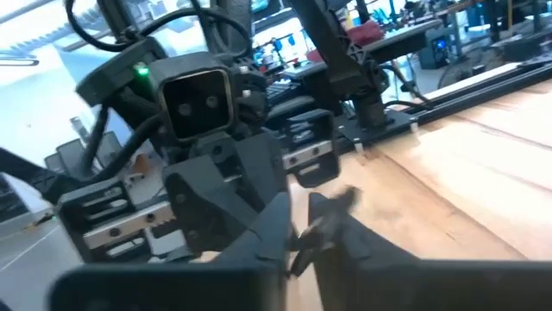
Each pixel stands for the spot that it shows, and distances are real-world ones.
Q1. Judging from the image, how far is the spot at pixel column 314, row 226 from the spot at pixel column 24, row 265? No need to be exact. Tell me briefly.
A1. 4008 mm or so.

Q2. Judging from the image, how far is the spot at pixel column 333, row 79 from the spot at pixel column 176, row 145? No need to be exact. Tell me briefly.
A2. 380 mm or so.

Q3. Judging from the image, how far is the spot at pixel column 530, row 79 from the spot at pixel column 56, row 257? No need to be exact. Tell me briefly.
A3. 3730 mm or so.

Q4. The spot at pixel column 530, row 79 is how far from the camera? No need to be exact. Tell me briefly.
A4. Close to 511 mm.

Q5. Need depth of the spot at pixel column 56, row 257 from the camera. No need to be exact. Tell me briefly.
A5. Around 2823 mm.

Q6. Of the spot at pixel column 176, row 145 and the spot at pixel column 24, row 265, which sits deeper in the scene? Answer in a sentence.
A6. It would be the spot at pixel column 24, row 265.

